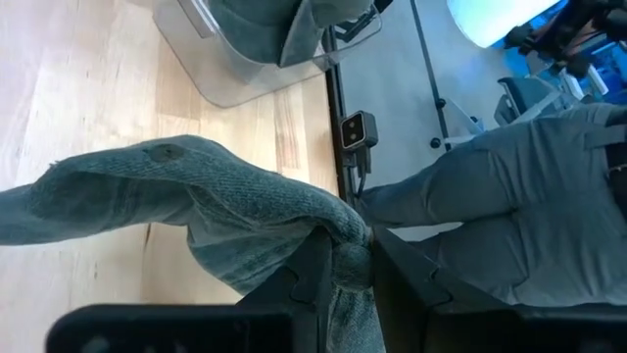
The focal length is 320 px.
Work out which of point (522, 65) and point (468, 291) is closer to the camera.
Point (468, 291)

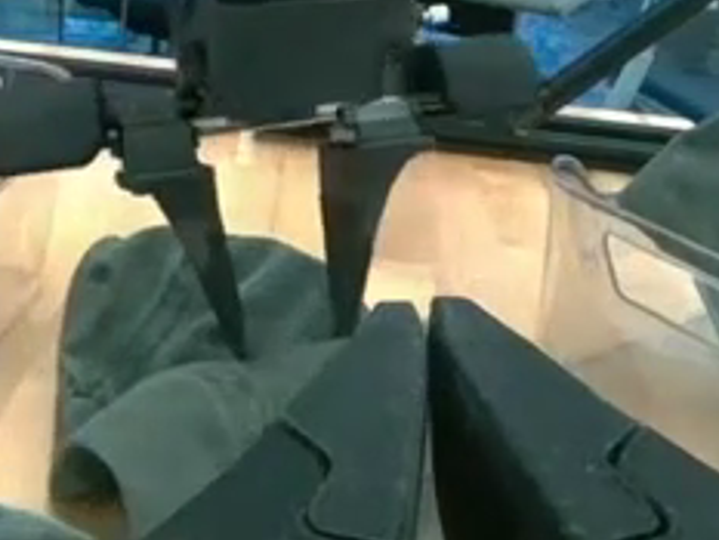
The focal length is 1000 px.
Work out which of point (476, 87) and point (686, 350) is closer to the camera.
Point (476, 87)

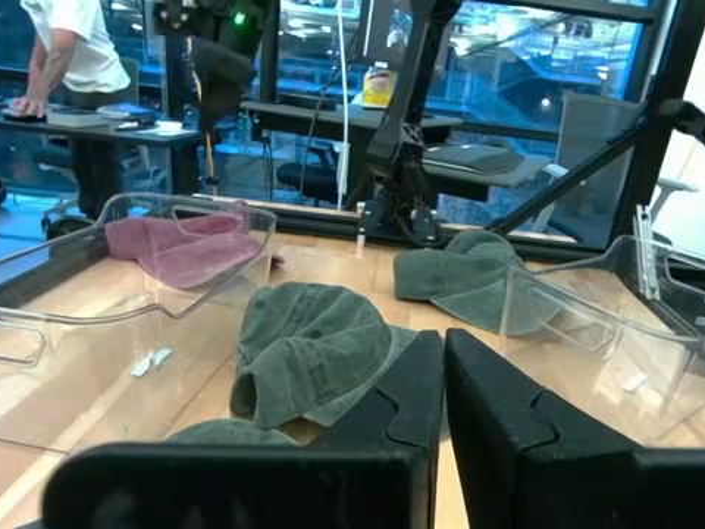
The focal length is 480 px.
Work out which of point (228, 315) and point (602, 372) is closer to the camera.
Point (602, 372)

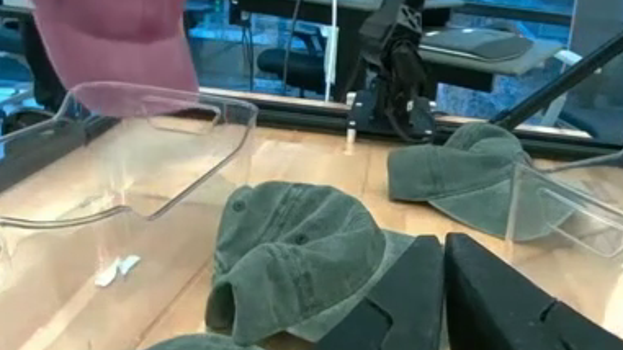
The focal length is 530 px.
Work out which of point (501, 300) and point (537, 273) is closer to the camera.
Point (501, 300)

